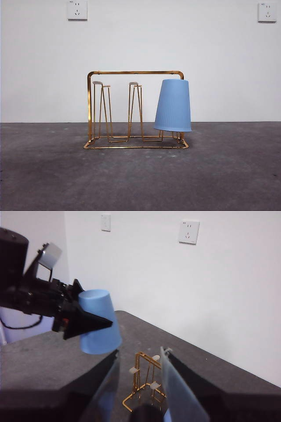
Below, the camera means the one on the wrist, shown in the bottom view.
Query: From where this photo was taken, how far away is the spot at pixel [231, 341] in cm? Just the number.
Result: 83.8
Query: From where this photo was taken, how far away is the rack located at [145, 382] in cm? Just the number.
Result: 72.1
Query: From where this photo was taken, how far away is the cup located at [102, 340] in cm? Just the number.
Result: 35.9
